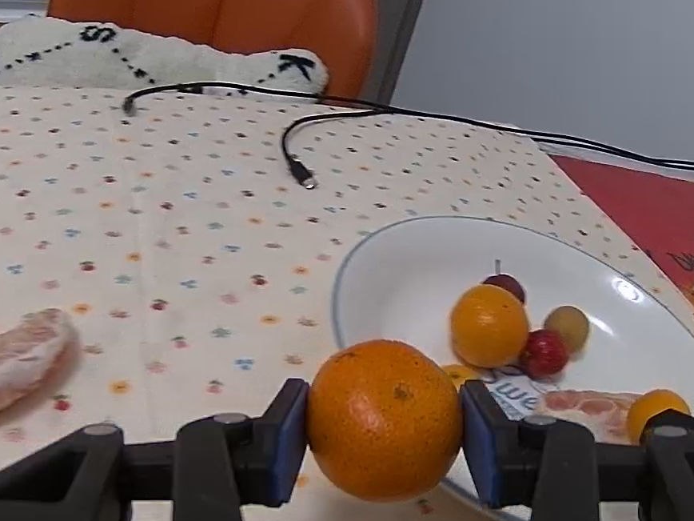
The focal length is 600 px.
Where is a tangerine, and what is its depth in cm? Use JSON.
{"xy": [384, 418], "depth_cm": 12.7}
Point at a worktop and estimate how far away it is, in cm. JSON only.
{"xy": [73, 197], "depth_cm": 30.3}
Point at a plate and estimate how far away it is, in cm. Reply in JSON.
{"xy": [627, 325], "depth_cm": 31.4}
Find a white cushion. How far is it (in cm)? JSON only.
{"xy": [153, 58], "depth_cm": 68.7}
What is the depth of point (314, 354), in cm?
26.1
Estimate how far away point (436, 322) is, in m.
0.292
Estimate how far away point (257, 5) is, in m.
0.780
